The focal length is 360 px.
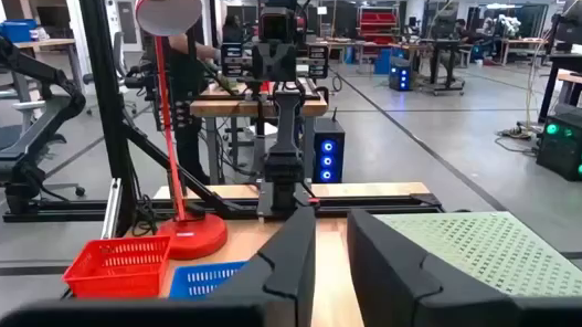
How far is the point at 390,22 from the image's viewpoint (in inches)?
215.26

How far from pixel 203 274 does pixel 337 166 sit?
2.258 metres

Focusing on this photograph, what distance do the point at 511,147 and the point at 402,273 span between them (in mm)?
4299

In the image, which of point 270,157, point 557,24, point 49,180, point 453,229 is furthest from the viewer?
point 557,24

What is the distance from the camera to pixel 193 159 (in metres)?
2.348

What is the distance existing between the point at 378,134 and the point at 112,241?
3.778 meters

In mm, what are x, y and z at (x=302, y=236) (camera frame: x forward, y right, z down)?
(83, 3, 17)

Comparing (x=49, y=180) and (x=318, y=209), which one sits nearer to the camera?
(x=318, y=209)

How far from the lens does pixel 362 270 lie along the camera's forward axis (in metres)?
0.086

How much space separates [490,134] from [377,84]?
290.4 cm

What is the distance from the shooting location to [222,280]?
1.913 feet

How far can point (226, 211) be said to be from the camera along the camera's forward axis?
826 millimetres

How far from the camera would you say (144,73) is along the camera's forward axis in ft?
6.270

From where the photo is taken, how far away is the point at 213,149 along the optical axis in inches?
83.05

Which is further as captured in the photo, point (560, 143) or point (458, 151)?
point (458, 151)

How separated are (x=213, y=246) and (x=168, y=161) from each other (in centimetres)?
21.6

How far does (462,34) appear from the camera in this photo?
5486mm

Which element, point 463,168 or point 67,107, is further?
point 463,168

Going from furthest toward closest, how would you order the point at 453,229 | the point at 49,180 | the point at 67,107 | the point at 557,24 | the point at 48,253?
the point at 557,24 > the point at 49,180 > the point at 48,253 > the point at 67,107 > the point at 453,229

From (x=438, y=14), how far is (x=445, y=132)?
2.240m

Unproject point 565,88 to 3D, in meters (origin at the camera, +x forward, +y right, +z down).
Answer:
(3.375, 2.672, -0.723)

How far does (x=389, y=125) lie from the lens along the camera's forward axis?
14.543 feet

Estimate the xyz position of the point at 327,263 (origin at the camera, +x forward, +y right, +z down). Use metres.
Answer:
(0.681, 0.070, 0.190)
